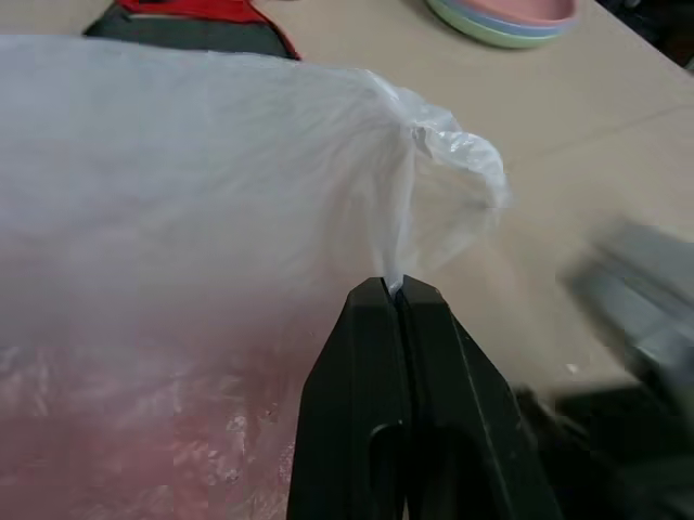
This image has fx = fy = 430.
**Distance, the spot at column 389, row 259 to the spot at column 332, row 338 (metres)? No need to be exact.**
0.04 metres

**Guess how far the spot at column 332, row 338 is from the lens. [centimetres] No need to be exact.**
7 centimetres

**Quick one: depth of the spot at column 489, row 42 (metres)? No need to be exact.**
0.45 metres

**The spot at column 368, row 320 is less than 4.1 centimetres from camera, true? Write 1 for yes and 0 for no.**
0

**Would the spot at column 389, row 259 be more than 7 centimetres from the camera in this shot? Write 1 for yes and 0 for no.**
1

